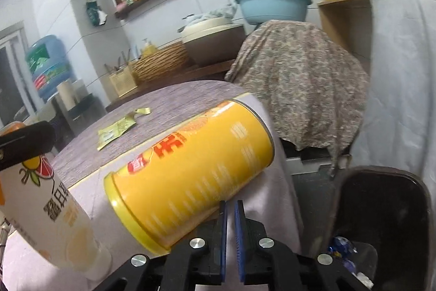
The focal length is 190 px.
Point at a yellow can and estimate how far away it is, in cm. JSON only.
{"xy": [193, 174], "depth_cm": 10.9}
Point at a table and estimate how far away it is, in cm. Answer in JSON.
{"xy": [270, 226], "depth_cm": 13.0}
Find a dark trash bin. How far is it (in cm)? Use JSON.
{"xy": [383, 221], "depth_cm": 33.4}
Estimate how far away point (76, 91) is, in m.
0.776
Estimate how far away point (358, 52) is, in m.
0.768
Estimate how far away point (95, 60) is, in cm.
79.2
